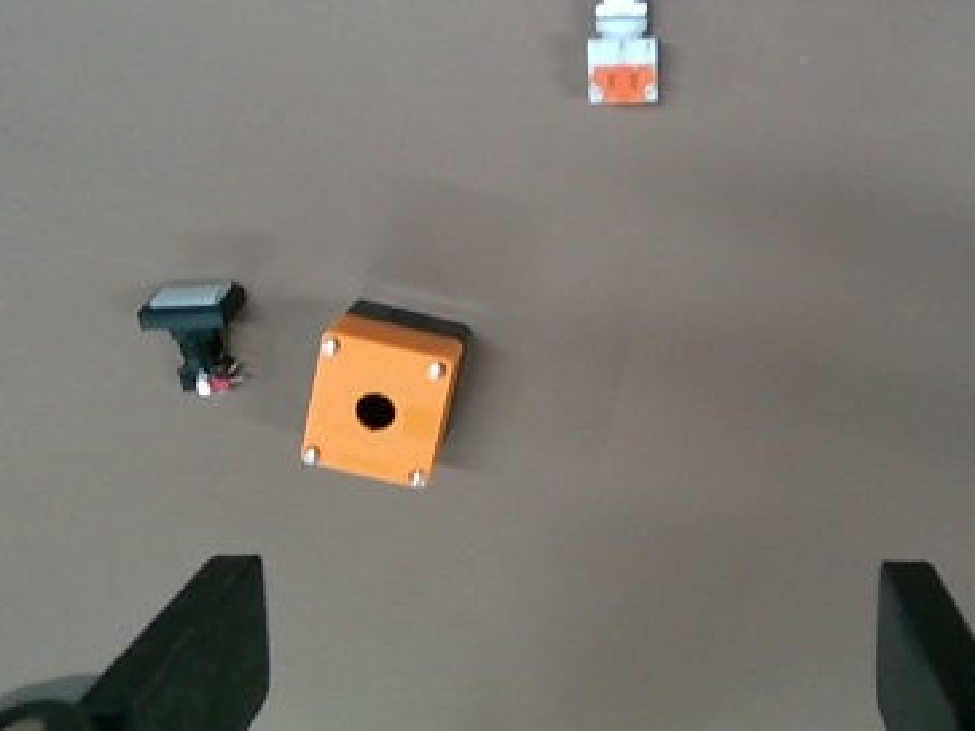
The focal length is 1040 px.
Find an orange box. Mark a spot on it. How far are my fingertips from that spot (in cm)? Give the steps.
Where the fingertips would meet: at (571, 620), depth ≈ 16.4 cm
Orange box: at (388, 374), depth ≈ 55.7 cm
Forward = object depth - fingertip depth = 55.7 - 16.4 = 39.3 cm
Right of the fingertips ≈ -12.3 cm
Down from the fingertips ≈ 1.7 cm
Straight-line distance = √(forward² + right² + down²) = √(39.3² + (-12.3)² + 1.7²) = 41.2 cm
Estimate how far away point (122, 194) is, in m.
0.598
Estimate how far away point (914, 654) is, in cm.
12.8
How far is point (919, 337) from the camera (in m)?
0.617
